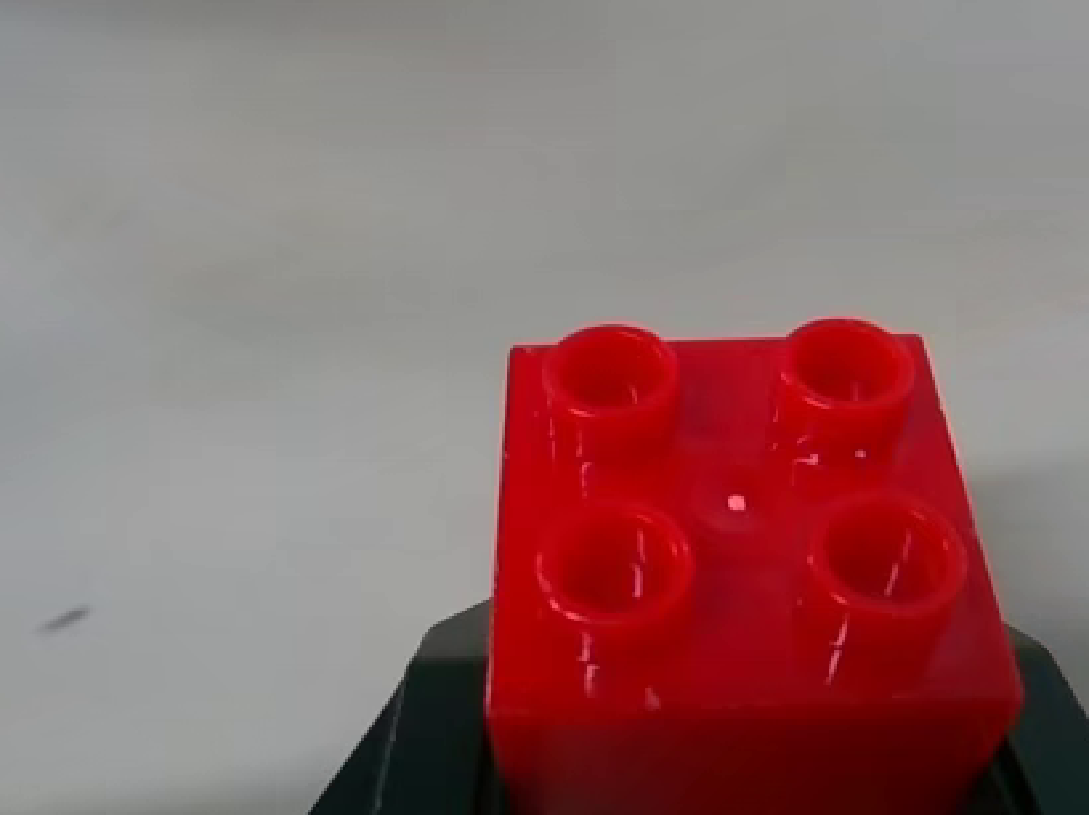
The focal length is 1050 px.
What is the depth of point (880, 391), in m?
0.074
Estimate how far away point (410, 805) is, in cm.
6.3
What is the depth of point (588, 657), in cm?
6.3
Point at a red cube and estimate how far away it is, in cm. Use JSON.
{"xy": [755, 672], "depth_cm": 6.2}
